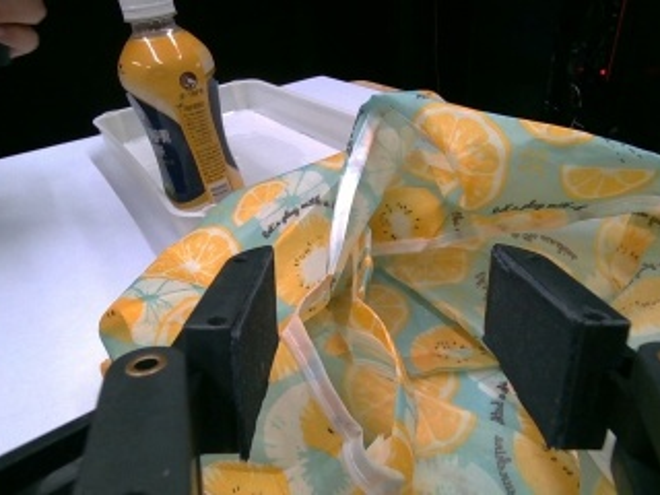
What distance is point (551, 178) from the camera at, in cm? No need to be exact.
approx. 18 centimeters
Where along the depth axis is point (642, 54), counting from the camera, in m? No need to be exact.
approx. 1.63 meters
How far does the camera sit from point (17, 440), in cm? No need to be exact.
approx. 22 centimeters
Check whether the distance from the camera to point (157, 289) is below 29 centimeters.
yes
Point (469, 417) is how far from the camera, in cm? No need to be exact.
approx. 17 centimeters
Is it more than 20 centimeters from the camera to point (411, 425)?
no
